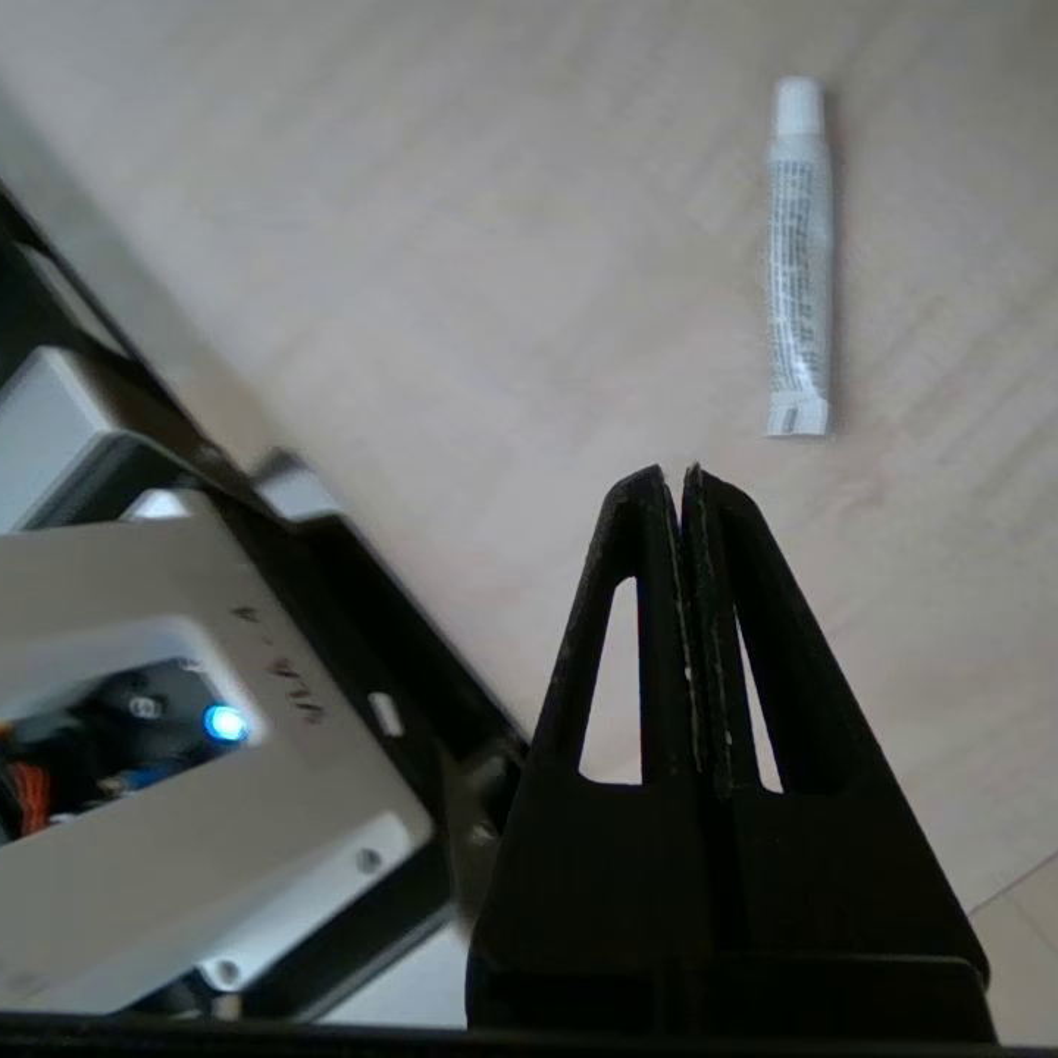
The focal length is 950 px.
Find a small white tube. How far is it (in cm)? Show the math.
Location: (797, 152)
Opposite edges: (797, 434), (803, 79)
Span in pixels = sqrt((803 - 797)**2 + (434 - 79)**2) = 355 px
Actual span ~ 7.5 cm
Distance from the camera = focal length * actual span / span in pixels = 950 * 7.5 / 355 = 20.1 cm
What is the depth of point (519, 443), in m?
0.231
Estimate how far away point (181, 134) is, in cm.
26.8
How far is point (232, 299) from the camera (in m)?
0.263
